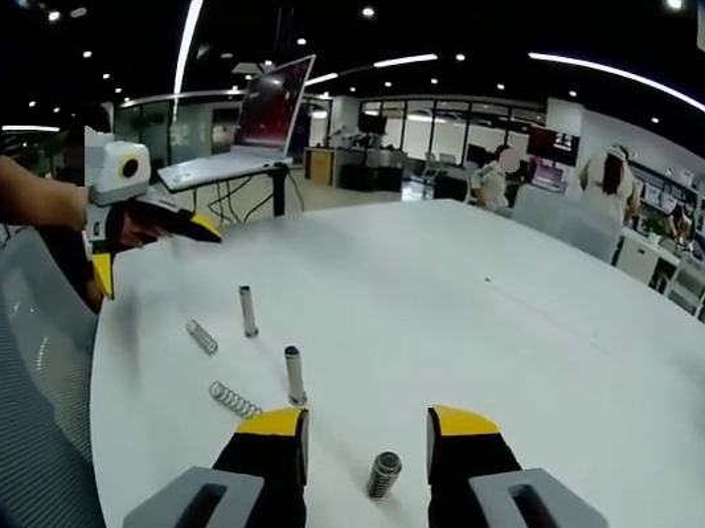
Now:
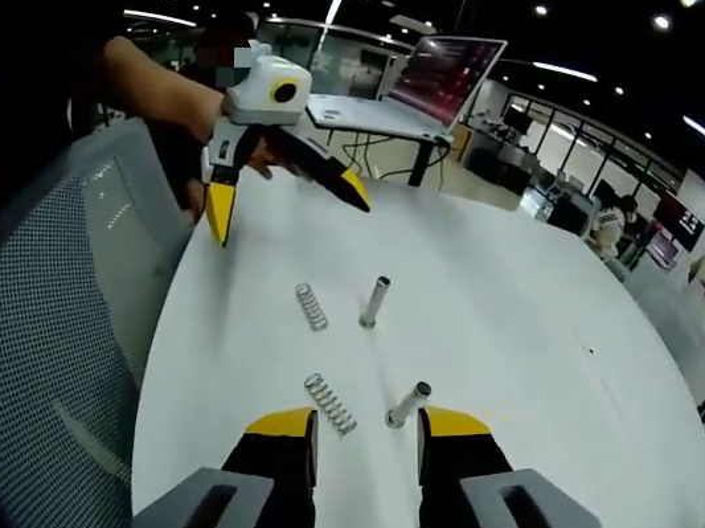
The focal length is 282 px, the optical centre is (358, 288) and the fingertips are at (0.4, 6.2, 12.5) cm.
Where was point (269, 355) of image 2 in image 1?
[179, 386]
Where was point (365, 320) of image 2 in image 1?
[249, 332]
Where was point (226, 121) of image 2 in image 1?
[94, 206]
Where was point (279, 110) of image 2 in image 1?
[130, 184]
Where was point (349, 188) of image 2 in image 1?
[200, 228]
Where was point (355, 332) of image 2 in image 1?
[243, 344]
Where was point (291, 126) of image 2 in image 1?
[143, 195]
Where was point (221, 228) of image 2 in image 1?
[108, 290]
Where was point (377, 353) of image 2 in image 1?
[266, 353]
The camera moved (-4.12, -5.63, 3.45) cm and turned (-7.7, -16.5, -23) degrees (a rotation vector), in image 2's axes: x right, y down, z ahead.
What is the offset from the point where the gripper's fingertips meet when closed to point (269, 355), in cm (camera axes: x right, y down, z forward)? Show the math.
In image 1: (179, 386)
Lens distortion: significant, but it mostly cancels in the depth
With the camera's turn undone = (179, 386) rotated by (7.7, 16.5, 23) degrees = (266, 285)
Shift in y = 285 - 355 = -70 px
Pixels from centre = 285 - 288 = -3 px
Depth = (focal length * move down - pixels from centre * move ahead) / shift = (282 * (-5.63) - (-3) * 3.45) / (-70) = (-1587.66 - (-10.35)) / (-70) = -1577.31 / (-70) = 22.5 cm
Right of the camera: about -7.6 cm
Down from the camera: about 5.7 cm
From the fingertips = (right, down, depth) - fingertips = (-7.6, 5.7, 22.5) - (0.4, 6.2, 12.5) = (-8.0, -0.5, 10.0) cm
If I closed now, would that point be between the fingertips? no
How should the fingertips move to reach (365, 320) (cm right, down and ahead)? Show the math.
In image 1: (249, 332)
Lens distortion: small
With the camera's turn undone = (249, 332) rotated by (7.7, 16.5, 23) degrees = (333, 266)
Shift in y = 266 - 320 = -54 px
Pixels from centre = 266 - 288 = -22 px
Depth = (focal length * move down - pixels from centre * move ahead) / shift = (282 * (-5.63) - (-22) * 3.45) / (-54) = (-1587.66 - (-75.9)) / (-54) = -1511.76 / (-54) = 28.0 cm
Right of the camera: about 0.8 cm
Down from the camera: about 3.3 cm
From the fingertips = (right, down, depth) - fingertips = (0.8, 3.3, 28.0) - (0.4, 6.2, 12.5) = (0.4, -2.9, 15.5) cm
If I closed now, would that point be between the fingertips? no
